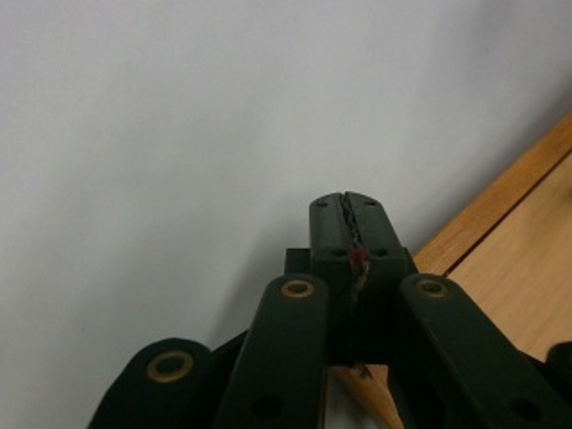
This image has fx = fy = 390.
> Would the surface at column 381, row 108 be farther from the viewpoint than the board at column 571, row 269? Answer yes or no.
Yes.
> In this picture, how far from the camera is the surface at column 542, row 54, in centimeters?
16.2 cm or so.
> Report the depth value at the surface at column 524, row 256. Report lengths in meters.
The surface at column 524, row 256 sits about 0.115 m away.
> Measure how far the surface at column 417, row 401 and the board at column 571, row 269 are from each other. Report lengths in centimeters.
roughly 8.6 cm
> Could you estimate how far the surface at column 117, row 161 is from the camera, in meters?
Around 0.134 m.
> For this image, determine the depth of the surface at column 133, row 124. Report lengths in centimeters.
Estimated at 13.9 cm.
